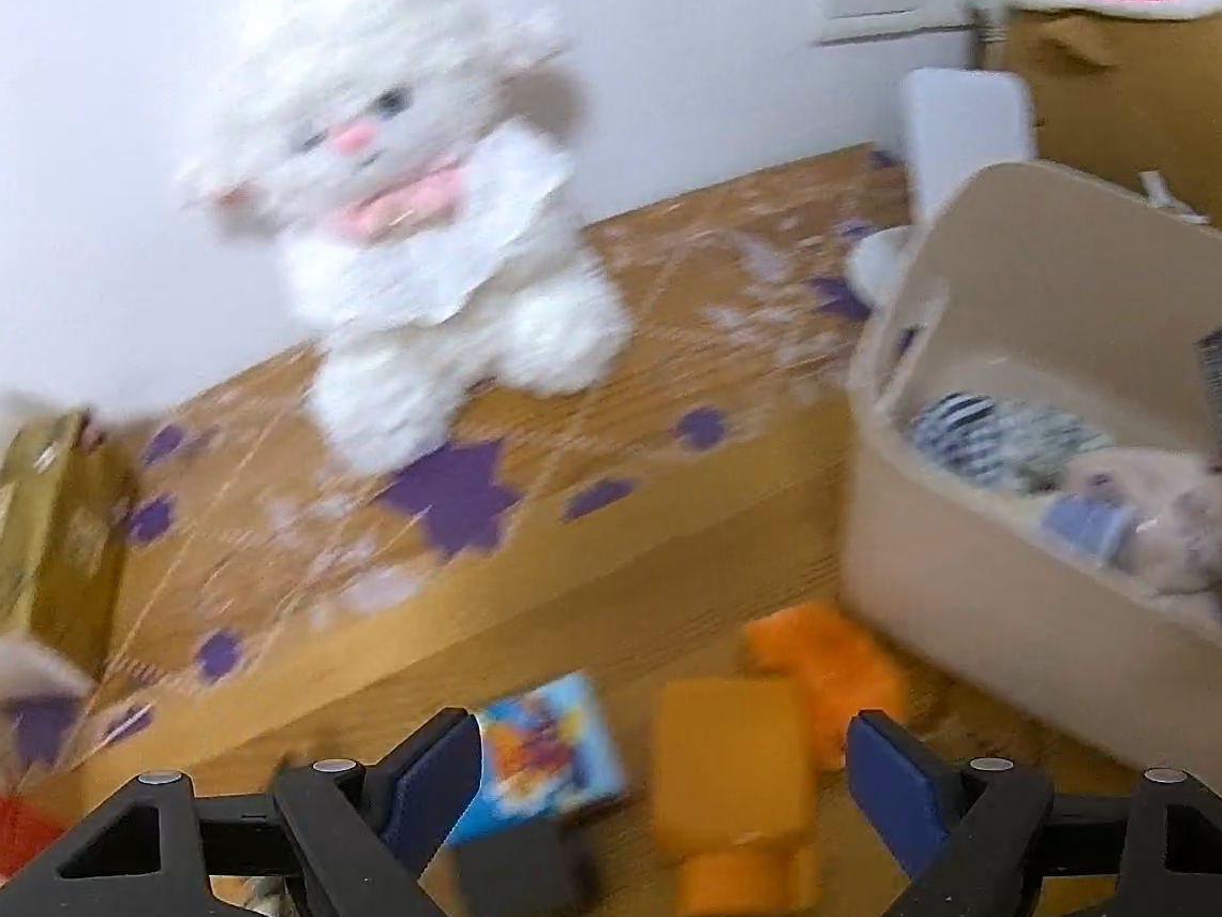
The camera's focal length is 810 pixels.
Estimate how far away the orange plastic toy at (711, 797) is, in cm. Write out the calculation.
Physical span ≈ 5.1 cm
Edges: (651, 800), (815, 794)
Span in pixels = √((815 − 651)² + (800 − 794)²) = 164 px
Distance = focal length × physical span ÷ span in pixels = 810 × 5.1 ÷ 164 = 25.2 cm
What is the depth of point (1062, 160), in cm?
44.0
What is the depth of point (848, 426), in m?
0.369
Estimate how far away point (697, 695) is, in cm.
26.2
